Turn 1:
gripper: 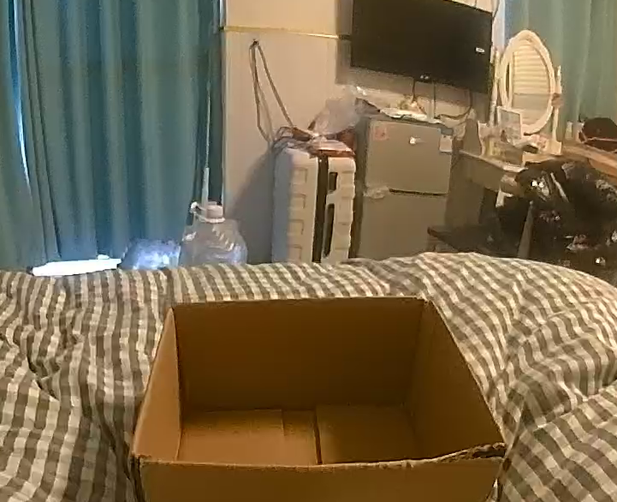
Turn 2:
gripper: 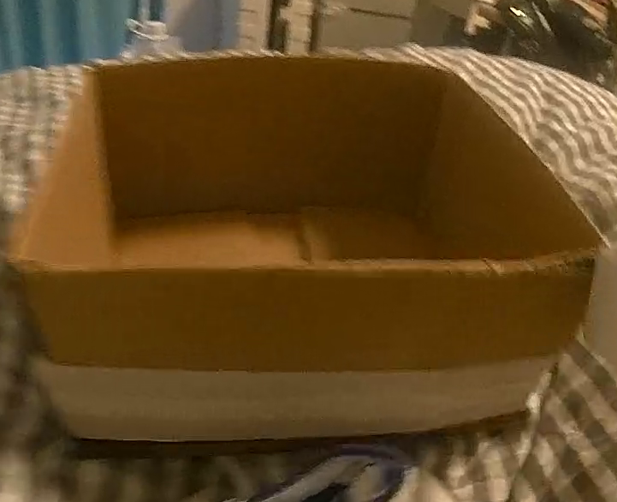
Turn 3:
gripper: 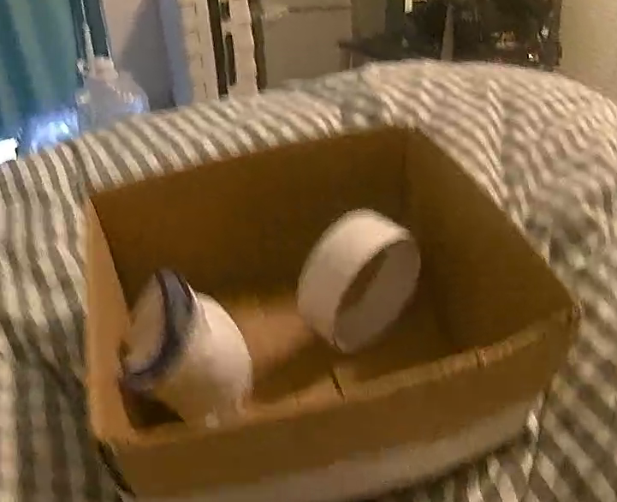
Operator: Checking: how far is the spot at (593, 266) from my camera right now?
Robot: 1.0 feet
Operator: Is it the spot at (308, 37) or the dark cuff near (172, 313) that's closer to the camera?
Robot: The dark cuff near (172, 313)
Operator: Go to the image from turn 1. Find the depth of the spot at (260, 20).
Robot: 6.1 feet
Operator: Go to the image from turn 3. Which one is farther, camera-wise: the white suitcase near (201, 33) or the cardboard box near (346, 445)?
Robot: The white suitcase
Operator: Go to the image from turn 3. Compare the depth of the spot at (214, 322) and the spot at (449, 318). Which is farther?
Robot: The spot at (449, 318)
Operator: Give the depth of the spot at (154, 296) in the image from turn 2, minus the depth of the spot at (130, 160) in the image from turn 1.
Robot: -5.7 feet
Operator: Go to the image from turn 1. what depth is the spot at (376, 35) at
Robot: 6.3 feet
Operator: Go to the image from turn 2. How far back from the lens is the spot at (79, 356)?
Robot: 0.5 feet
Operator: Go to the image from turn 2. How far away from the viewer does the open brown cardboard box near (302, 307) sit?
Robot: 0.6 feet
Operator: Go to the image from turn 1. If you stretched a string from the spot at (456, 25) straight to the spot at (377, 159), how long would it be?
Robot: 2.5 feet
